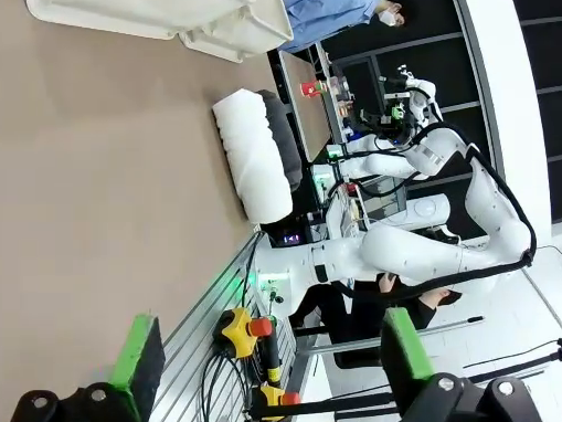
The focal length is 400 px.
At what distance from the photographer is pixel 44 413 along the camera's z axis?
0.081 m

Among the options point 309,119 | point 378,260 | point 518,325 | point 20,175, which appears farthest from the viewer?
point 518,325

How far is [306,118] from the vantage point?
2260mm

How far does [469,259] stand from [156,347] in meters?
0.897

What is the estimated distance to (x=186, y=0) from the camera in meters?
0.371

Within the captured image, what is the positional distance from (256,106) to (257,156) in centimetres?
8.0

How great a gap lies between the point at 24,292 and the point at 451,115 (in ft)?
15.511

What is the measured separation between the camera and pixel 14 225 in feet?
0.765

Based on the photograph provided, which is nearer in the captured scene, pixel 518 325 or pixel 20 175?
pixel 20 175

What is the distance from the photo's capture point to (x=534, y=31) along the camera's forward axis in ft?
11.850

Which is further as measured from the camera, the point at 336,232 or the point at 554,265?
the point at 554,265

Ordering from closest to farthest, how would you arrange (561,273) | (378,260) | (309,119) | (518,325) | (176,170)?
(176,170) < (378,260) < (309,119) < (518,325) < (561,273)

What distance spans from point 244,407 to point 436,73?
14.362ft

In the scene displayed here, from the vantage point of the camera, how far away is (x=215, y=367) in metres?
0.731

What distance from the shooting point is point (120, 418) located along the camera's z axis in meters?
0.086

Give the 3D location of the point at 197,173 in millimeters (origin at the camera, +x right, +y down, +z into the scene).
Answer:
(-112, -49, 525)

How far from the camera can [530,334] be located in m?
2.761

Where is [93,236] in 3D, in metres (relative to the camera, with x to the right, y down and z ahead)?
(-0.158, 0.022, 0.312)

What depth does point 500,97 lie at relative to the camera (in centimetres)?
384.0

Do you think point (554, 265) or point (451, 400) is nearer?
point (451, 400)

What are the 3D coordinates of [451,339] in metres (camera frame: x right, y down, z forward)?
(1.450, 1.087, 3.078)

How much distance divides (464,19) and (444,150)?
3787mm

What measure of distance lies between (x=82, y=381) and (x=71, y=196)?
148 mm
